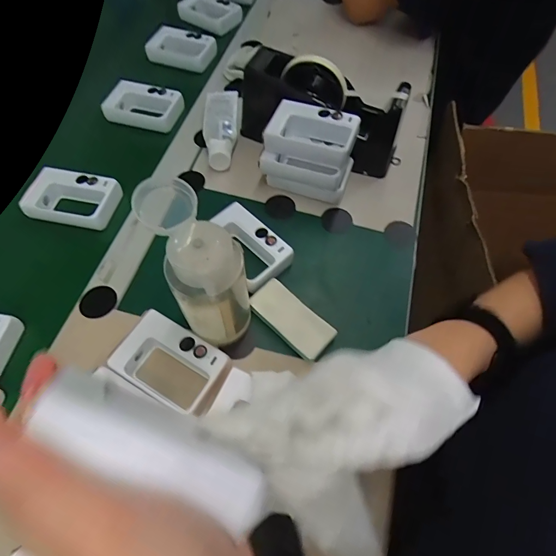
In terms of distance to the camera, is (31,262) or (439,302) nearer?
(31,262)

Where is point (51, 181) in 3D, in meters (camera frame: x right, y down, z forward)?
(-0.272, -0.116, 0.439)

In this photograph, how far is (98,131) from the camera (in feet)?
1.722

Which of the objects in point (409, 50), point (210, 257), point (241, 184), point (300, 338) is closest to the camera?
point (210, 257)

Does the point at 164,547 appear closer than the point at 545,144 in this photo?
Yes

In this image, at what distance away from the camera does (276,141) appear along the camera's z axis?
1.352ft

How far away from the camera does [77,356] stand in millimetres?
353

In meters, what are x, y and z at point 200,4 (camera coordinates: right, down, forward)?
(-0.139, -0.493, 0.658)

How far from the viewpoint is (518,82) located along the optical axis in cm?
95.8

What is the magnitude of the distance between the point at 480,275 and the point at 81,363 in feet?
1.714

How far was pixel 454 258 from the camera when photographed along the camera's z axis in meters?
0.538

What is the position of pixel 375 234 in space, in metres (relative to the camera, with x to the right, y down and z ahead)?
(0.118, -0.052, 0.441)

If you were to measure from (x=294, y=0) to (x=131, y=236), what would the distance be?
0.584m

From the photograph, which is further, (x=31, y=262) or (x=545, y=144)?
(x=545, y=144)

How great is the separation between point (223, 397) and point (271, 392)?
42 mm

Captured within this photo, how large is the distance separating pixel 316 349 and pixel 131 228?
9.75 inches

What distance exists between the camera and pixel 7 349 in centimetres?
35.6

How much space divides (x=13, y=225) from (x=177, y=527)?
44.1 centimetres

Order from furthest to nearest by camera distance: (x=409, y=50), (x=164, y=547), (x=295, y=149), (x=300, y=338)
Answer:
(x=409, y=50) > (x=295, y=149) > (x=300, y=338) > (x=164, y=547)

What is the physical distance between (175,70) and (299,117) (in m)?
0.302

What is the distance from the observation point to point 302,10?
2.248 feet

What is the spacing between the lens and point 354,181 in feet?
1.631

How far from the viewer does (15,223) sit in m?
0.434
